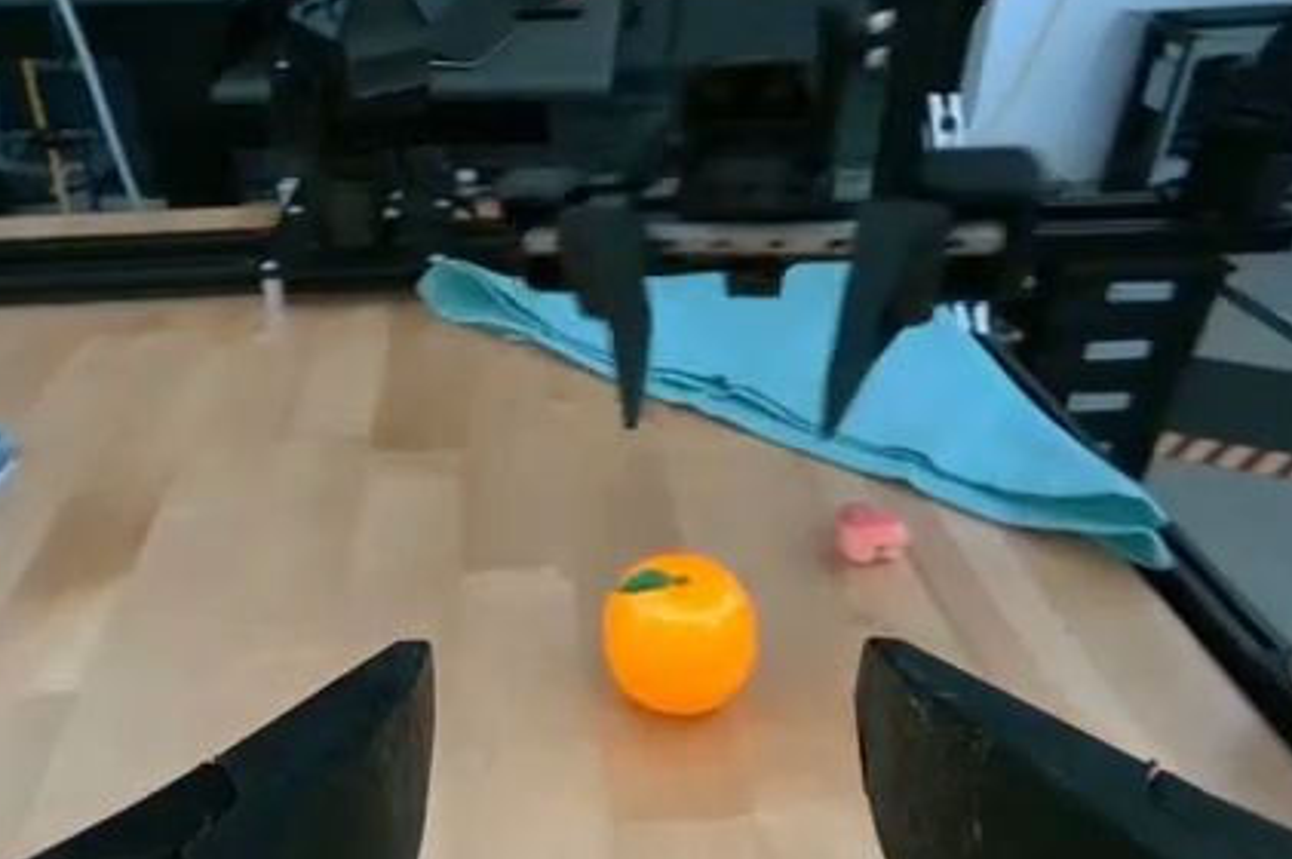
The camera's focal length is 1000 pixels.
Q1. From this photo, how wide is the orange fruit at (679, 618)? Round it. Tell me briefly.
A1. Roughly 5 centimeters.

